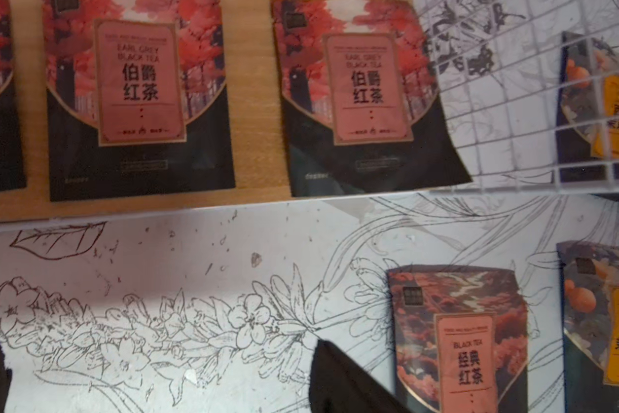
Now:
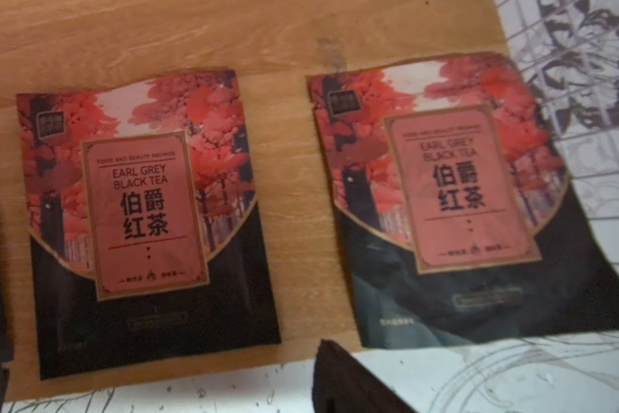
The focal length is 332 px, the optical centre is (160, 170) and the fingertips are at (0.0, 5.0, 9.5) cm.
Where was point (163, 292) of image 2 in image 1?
[151, 144]
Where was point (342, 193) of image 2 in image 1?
[288, 86]
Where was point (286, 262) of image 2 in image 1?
[243, 133]
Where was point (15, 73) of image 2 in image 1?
out of view
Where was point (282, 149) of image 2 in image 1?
[247, 50]
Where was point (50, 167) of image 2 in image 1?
[65, 37]
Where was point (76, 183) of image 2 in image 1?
[87, 50]
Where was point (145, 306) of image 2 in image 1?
[136, 153]
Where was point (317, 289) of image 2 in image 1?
[264, 155]
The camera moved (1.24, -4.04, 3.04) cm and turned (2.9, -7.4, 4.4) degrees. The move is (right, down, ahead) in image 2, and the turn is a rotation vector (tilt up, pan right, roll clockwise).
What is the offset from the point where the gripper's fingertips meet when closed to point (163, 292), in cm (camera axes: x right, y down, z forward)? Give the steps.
In image 1: (151, 144)
Lens distortion: small
Without the rotation = (151, 144) rotated by (-2.9, 7.4, -4.4) degrees = (193, 160)
Parallax in y = 160 − 292 = -132 px
Pixels from centre = 160 − 170 = -10 px
Depth = (focal length × move down − pixels from centre × move ahead) ÷ parallax = (332 × (-4.04) − (-10) × 3.04) ÷ (-132) = (-1341.28 − (-30.4)) ÷ (-132) = -1310.88 ÷ (-132) = 9.9 cm
Right of the camera ≈ 0.1 cm
Down from the camera ≈ 3.4 cm
From the fingertips = (right, down, depth) − fingertips = (0.1, 3.4, 9.9) − (0.0, 5.0, 9.5) = (0.1, -1.6, 0.4) cm
Between the fingers? maybe
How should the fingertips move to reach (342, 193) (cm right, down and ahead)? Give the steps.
In image 1: (288, 86)
Lens distortion: small
Without the rotation = (288, 86) rotated by (-2.9, 7.4, -4.4) degrees = (331, 88)
Parallax in y = 88 − 193 = -105 px
Pixels from centre = 88 − 170 = -82 px
Depth = (focal length × move down − pixels from centre × move ahead) ÷ parallax = (332 × (-4.04) − (-82) × 3.04) ÷ (-105) = (-1341.28 − (-249.28)) ÷ (-105) = -1092 ÷ (-105) = 10.4 cm
Right of the camera = (x − centre x) × depth ÷ focal length = (342 − 160) × 10.4 ÷ 332 = 5.7 cm
Down from the camera = (y − centre y) × depth ÷ focal length = (193 − 170) × 10.4 ÷ 332 = 0.7 cm
From the fingertips = (right, down, depth) − fingertips = (5.7, 0.7, 10.4) − (0.0, 5.0, 9.5) = (5.7, -4.3, 0.9) cm
Between the fingers? no
